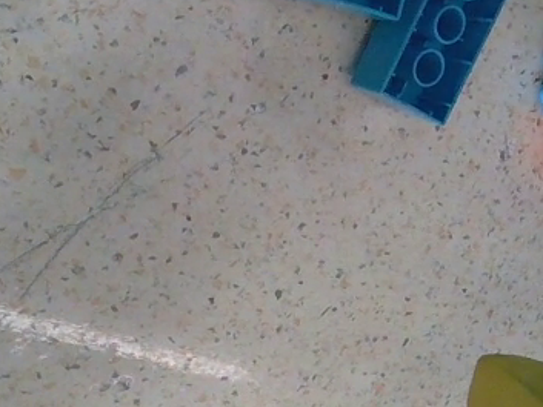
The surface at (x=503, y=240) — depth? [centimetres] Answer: It's roughly 28.3 centimetres from the lens.
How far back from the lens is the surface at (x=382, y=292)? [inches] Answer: I'd say 10.3 inches.
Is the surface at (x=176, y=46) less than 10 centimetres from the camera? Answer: nope
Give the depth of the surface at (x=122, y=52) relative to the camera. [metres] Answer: About 0.183 metres from the camera.
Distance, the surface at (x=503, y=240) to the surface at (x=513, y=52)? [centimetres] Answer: The distance is about 8.5 centimetres.
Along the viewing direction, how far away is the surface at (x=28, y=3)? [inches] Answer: Roughly 6.6 inches from the viewpoint.
